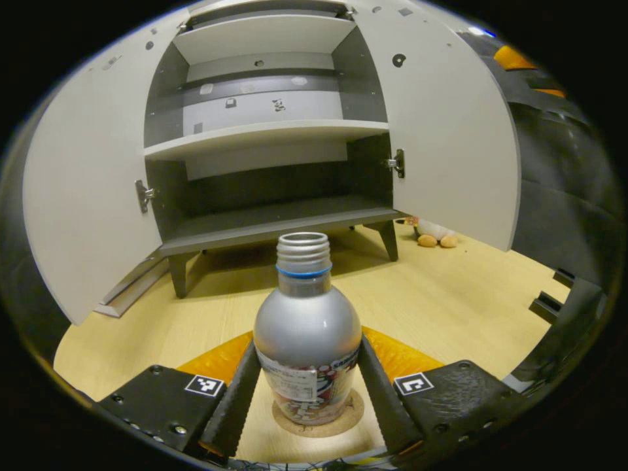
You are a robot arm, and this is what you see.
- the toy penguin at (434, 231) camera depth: 435 mm
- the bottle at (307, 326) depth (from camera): 85 mm
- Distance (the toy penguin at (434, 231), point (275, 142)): 434 mm
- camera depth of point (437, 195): 257 mm
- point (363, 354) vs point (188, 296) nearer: Point (363, 354)
